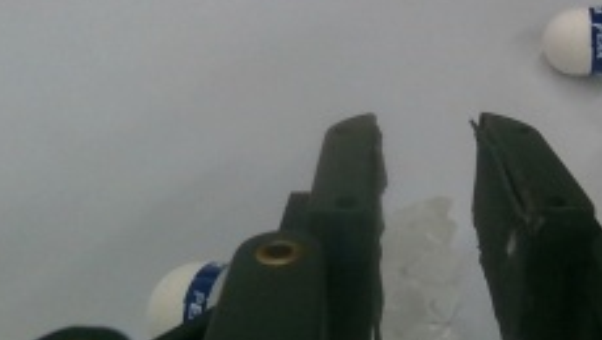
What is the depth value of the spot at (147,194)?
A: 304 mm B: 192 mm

B: 192 mm

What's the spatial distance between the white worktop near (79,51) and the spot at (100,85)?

20 mm

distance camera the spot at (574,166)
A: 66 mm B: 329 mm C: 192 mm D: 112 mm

C: 192 mm

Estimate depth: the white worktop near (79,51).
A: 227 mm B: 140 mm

A: 227 mm

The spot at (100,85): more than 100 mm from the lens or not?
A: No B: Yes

B: Yes

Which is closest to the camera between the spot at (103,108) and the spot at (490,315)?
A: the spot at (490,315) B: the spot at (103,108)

A: the spot at (490,315)

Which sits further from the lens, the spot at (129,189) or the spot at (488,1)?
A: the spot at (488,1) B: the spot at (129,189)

A: the spot at (488,1)

